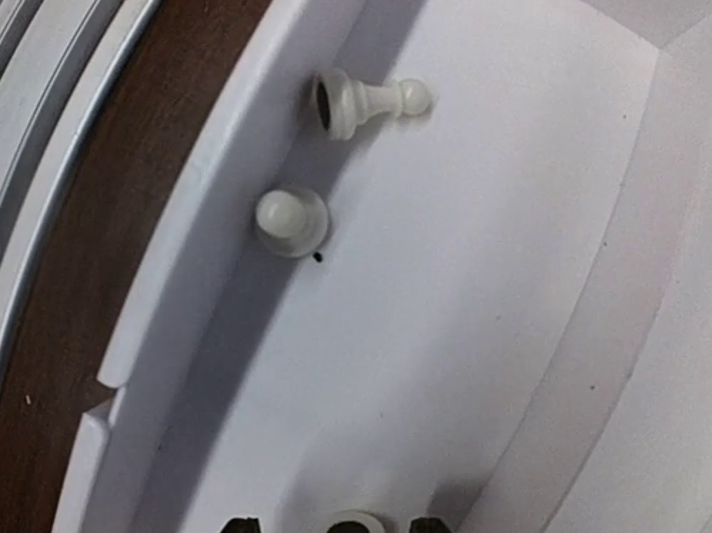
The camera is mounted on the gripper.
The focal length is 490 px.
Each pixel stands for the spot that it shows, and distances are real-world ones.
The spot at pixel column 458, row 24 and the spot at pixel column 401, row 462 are 11 centimeters apart.
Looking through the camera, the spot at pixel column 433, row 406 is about 11 centimeters away.
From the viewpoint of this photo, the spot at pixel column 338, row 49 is 11 centimeters away.
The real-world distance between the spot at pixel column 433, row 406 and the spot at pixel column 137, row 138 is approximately 10 centimeters.
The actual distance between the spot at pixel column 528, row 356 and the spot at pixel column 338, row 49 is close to 8 centimeters.
